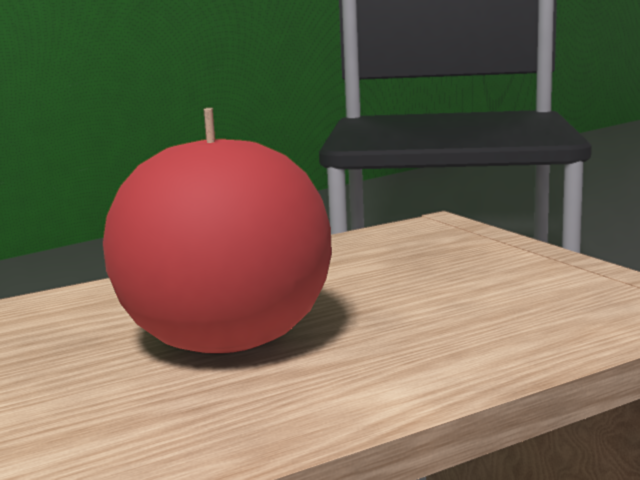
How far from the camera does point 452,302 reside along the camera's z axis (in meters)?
0.31

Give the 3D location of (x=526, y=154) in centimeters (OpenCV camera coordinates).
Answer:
(32.5, -13.4, 137.7)

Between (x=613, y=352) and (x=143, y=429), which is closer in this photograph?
(x=143, y=429)

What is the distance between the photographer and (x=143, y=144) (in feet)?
9.09

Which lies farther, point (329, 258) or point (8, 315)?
point (8, 315)

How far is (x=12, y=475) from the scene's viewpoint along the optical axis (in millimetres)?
212

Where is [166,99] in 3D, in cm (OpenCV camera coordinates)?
(-48.9, -44.8, 279.2)

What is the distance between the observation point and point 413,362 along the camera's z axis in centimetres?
26.4

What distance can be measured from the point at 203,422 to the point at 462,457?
69mm

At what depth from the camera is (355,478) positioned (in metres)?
0.22

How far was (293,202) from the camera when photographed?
0.26 meters

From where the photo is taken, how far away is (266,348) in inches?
11.02

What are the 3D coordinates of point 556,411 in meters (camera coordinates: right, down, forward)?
(0.067, 0.048, 0.247)

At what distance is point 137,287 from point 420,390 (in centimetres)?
8.6

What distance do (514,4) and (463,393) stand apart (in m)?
1.57

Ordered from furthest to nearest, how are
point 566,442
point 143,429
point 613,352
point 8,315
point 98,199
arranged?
1. point 98,199
2. point 566,442
3. point 8,315
4. point 613,352
5. point 143,429

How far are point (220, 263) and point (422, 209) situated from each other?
268.4 centimetres

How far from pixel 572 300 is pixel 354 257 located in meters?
0.10

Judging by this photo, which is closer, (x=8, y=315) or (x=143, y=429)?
(x=143, y=429)

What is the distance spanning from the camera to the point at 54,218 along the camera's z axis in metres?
2.63

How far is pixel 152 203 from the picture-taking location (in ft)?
0.82

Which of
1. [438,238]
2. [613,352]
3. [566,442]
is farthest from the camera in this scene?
[438,238]

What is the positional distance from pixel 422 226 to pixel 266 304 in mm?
175
